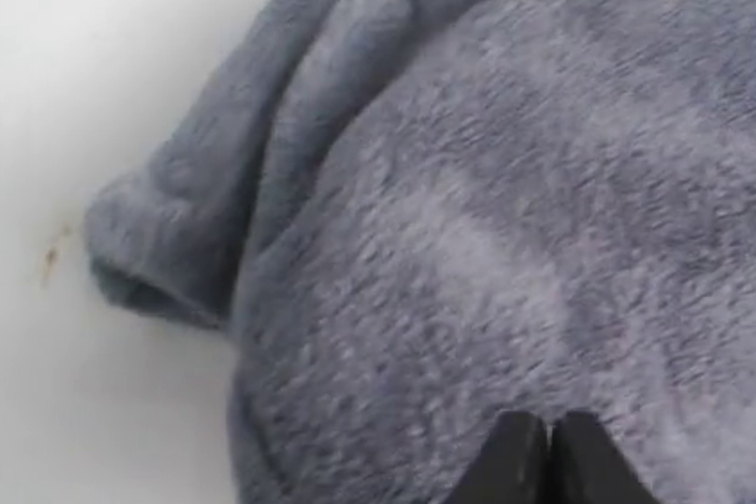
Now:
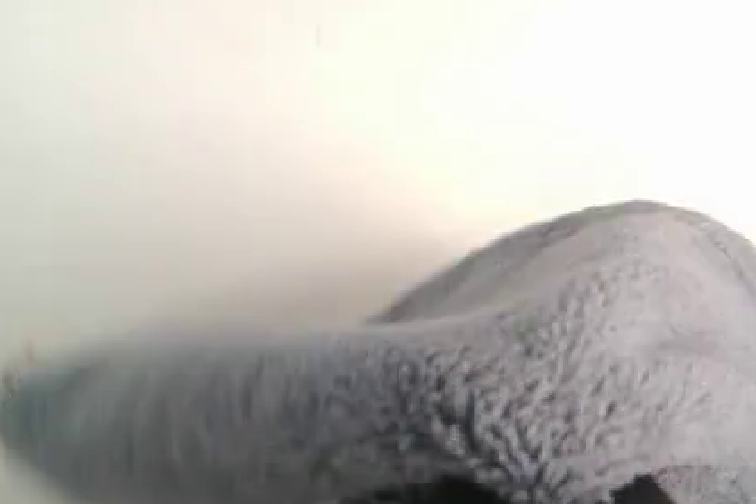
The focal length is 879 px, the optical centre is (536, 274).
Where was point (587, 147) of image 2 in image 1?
out of view
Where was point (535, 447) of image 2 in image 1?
moved
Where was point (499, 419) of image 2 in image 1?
moved
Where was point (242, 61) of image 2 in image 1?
out of view
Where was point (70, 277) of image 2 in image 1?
[79, 155]
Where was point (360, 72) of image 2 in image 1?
out of view
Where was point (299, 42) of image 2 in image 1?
out of view
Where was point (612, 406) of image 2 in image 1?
moved
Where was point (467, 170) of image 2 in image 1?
out of view
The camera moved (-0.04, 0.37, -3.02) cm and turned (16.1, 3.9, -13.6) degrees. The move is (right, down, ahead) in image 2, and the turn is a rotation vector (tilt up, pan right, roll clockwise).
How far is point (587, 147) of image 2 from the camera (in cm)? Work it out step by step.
In image 1: out of view, so can't triangulate
Estimated depth ≈ 38.8 cm
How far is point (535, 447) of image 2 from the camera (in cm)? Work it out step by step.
In image 1: it moved, so can't triangulate
Estimated depth ≈ 9.5 cm
